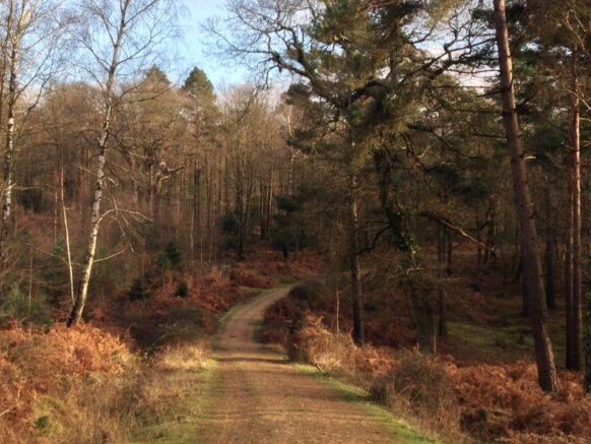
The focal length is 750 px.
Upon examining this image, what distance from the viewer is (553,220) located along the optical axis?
32.9 meters

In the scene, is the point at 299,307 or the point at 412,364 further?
the point at 299,307

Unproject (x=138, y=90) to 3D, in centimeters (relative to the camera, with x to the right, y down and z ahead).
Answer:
(-435, -363, 2044)

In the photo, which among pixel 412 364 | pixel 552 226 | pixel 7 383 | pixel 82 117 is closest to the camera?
pixel 7 383

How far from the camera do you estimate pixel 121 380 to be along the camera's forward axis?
51.6 feet

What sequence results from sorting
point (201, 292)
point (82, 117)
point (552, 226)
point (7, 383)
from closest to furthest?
point (7, 383) → point (82, 117) → point (552, 226) → point (201, 292)

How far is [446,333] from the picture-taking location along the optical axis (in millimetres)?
34658

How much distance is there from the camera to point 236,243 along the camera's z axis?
60.8m

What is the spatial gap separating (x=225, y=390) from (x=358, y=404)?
3164 millimetres

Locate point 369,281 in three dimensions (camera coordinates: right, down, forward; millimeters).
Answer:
(2584, 2106, 26472)

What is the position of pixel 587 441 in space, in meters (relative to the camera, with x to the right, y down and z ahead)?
(2.92, 2.19, 7.62)

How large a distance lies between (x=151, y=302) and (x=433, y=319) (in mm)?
14387

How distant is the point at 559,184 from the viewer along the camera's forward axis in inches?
1126

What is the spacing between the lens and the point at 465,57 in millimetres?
18745

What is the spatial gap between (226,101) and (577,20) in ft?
157

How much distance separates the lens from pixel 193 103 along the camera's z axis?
52.0 m

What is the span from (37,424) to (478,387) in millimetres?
9483

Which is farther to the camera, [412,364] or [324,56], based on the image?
[324,56]

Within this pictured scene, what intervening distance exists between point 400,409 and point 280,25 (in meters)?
16.1

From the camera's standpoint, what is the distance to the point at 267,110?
199 ft

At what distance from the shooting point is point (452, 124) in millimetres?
21380

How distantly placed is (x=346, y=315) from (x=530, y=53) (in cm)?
1950

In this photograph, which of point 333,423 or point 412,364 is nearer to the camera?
point 333,423
